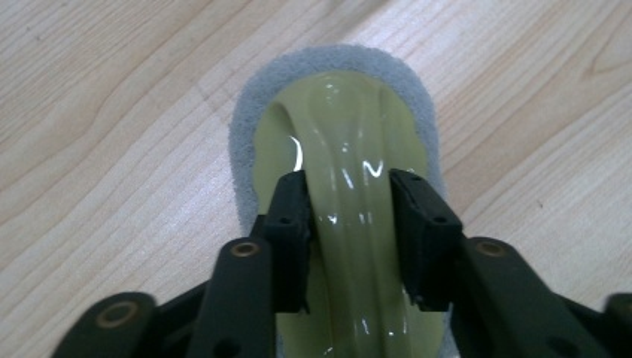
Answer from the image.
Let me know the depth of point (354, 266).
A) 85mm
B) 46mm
A
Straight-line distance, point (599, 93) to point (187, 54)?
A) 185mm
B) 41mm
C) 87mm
A
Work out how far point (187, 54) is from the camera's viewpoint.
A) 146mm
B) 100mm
A
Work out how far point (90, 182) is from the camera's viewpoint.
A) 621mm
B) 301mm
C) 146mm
C
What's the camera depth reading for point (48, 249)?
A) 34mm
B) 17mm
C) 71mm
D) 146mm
D
